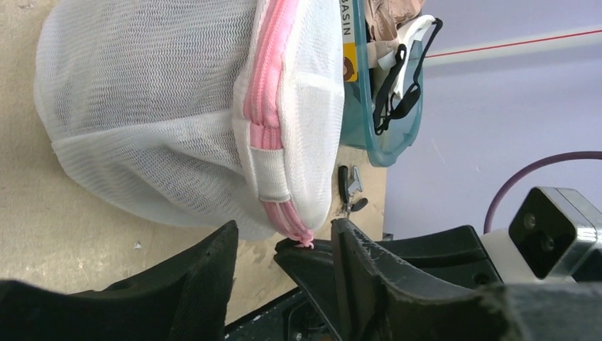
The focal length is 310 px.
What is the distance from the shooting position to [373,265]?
9.1cm

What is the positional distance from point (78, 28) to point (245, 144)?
0.312 ft

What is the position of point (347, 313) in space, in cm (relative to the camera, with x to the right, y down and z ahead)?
(1.5, 4.9, 10.7)

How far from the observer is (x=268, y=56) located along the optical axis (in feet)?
0.33

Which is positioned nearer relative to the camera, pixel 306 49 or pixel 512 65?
pixel 306 49

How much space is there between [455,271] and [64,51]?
0.23m

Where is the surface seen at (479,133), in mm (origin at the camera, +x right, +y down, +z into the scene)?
(337, -76, 586)

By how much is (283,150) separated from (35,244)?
0.16m

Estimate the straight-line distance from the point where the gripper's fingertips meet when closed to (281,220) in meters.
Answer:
0.01

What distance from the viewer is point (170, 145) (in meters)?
0.12

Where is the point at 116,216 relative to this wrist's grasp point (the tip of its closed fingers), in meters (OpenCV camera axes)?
(-0.119, 0.004, 0.055)

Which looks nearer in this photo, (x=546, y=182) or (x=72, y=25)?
(x=72, y=25)

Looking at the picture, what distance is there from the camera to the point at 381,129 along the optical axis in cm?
42.5

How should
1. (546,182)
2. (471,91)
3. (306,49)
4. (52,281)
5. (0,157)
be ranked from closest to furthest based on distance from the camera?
(306,49) → (0,157) → (52,281) → (546,182) → (471,91)

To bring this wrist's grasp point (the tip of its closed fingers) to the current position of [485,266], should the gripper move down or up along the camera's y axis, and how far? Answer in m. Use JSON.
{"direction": "down", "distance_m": 0.027}

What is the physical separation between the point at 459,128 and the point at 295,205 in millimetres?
574

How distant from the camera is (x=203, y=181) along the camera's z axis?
0.436 ft

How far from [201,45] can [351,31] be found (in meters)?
0.25

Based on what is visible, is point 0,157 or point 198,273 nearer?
point 198,273

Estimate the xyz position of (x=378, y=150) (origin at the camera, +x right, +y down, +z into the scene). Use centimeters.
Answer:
(8.7, -2.8, 36.5)

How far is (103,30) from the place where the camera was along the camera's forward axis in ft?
0.39

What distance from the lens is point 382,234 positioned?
2.141ft

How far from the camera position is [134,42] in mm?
114

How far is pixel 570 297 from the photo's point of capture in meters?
0.03

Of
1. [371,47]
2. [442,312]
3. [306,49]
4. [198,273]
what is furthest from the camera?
[371,47]

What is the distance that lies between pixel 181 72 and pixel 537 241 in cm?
20.5

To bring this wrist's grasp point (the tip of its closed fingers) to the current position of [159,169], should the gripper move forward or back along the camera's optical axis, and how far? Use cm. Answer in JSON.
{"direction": "back", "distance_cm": 2.0}
